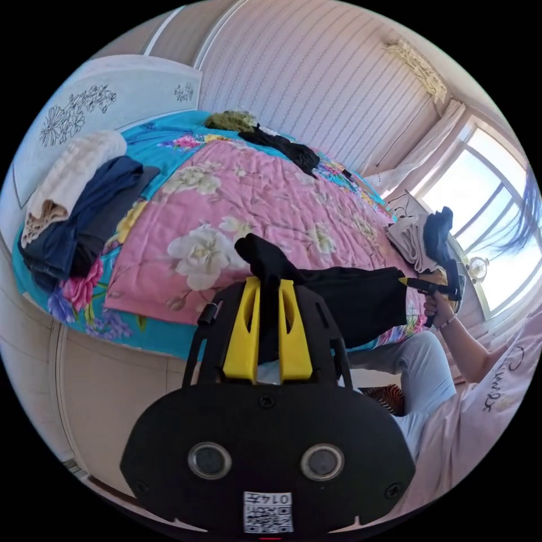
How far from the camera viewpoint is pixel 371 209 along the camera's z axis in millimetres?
1124

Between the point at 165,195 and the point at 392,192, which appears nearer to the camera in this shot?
the point at 165,195

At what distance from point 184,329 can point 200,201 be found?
1.054 ft

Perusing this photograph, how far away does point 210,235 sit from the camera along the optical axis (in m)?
0.33

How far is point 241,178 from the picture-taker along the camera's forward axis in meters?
0.55

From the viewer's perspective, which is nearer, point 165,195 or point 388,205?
point 165,195

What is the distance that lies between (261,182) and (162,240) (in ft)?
1.52

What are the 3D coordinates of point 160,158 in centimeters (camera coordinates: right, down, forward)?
(-46.6, -49.1, 45.0)

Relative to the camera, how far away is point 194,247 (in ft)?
1.01

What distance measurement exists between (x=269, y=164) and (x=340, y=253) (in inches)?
24.17

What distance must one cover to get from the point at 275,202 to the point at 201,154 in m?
0.47

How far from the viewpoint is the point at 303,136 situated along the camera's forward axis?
1.72 metres

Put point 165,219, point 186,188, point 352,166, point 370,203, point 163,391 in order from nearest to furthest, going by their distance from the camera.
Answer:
1. point 165,219
2. point 186,188
3. point 163,391
4. point 370,203
5. point 352,166

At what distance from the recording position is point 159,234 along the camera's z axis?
287 millimetres

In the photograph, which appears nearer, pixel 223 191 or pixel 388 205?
pixel 223 191

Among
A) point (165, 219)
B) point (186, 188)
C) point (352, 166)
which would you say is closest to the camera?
point (165, 219)

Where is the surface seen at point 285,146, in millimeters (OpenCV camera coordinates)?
(112, -1087, 1062)

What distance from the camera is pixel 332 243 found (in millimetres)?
539

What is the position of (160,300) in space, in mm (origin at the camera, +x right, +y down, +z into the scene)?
(-205, 43, 246)

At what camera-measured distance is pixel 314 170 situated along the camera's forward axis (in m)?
1.01

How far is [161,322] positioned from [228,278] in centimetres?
15.9

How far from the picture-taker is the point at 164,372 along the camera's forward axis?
0.66 m

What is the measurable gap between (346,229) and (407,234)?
52.6 cm
